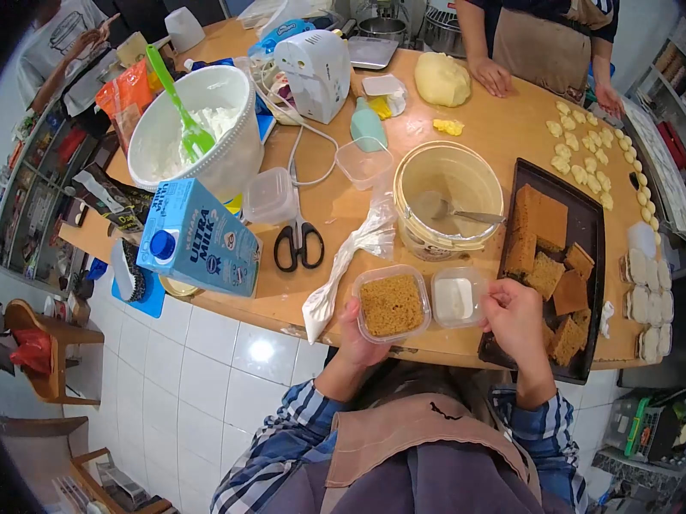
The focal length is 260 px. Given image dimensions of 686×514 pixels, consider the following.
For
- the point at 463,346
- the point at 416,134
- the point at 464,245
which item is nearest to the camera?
the point at 464,245

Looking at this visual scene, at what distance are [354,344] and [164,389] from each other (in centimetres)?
136.2

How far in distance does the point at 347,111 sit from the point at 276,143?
151mm

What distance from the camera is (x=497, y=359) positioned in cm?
31.7

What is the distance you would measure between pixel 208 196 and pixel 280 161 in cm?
22.4

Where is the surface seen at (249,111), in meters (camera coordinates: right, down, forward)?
(-0.118, -0.177, 0.273)

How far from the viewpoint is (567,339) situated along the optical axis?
28.0 centimetres

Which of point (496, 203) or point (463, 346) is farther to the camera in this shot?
point (463, 346)

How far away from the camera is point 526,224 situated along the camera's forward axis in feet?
1.06

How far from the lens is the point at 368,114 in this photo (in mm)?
450

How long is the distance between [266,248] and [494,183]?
1.120 ft

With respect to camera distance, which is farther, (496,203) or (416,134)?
(416,134)

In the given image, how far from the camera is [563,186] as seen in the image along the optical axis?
35.5 centimetres

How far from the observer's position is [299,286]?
0.38 meters

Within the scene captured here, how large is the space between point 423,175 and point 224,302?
1.168 feet

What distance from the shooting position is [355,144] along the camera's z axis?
1.420 feet

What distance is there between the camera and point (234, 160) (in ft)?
1.05

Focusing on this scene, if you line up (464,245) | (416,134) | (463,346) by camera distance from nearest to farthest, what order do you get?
(464,245) < (463,346) < (416,134)

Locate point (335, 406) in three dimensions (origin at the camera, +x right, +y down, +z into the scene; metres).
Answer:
(-0.013, 0.204, 0.320)

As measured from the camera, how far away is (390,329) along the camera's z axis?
273 mm

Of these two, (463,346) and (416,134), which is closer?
(463,346)

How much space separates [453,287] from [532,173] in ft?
0.91

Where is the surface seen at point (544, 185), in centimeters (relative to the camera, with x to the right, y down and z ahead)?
(36.4, -13.3, 36.5)
